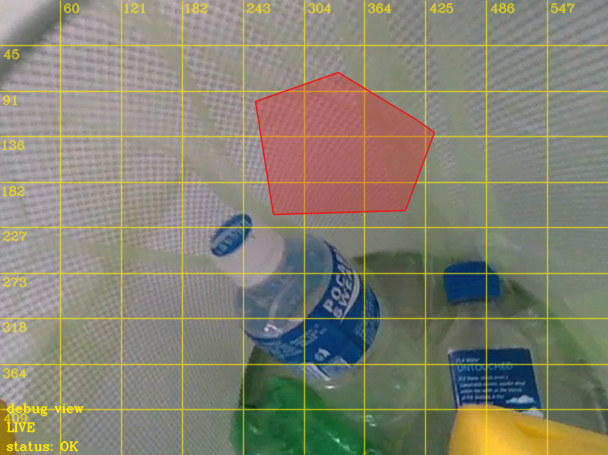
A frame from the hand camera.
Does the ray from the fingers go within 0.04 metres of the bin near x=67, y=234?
No.

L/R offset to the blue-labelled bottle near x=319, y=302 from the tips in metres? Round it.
Right 0.04 metres.

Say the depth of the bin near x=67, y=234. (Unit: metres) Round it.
0.20 metres.

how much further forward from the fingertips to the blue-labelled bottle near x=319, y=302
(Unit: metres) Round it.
0.14 metres.

